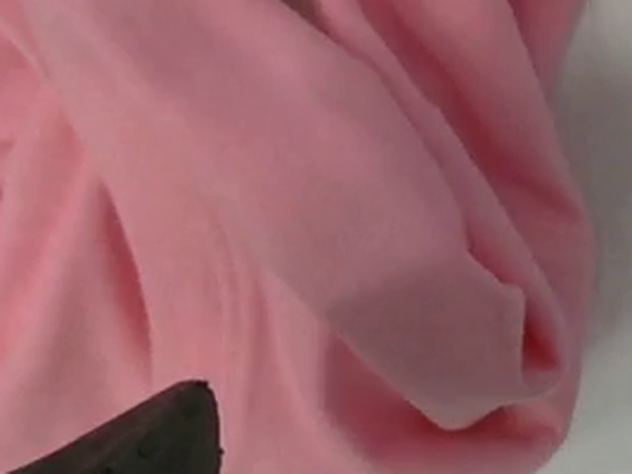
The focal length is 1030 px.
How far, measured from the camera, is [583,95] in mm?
195

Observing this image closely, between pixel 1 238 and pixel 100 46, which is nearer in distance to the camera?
pixel 100 46

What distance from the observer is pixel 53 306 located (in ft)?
0.71

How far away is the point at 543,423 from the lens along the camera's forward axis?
18.7cm

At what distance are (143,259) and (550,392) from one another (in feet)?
0.26

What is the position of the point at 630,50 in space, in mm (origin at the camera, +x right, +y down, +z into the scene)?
(60, -36, 189)

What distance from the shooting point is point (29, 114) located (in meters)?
0.21

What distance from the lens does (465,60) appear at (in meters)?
0.17

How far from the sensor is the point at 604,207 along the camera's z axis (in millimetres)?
199

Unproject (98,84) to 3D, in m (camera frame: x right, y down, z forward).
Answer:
(-0.036, -0.026, 0.183)

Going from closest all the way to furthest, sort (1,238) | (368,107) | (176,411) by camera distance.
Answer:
(176,411) < (368,107) < (1,238)

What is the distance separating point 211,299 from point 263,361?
0.60 inches

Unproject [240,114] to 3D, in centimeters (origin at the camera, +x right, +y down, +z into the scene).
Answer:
(-1.2, -2.0, 17.3)

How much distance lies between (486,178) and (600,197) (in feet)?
0.12

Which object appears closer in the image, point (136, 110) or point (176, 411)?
point (176, 411)

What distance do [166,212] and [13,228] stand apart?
0.138 feet

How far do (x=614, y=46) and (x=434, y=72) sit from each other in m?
0.04

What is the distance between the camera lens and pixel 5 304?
0.733 feet

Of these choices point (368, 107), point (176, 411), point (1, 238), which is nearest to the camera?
point (176, 411)

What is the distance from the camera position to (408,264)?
0.553ft

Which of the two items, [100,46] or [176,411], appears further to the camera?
[100,46]

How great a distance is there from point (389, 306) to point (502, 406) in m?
0.03

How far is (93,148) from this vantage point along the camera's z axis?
193mm
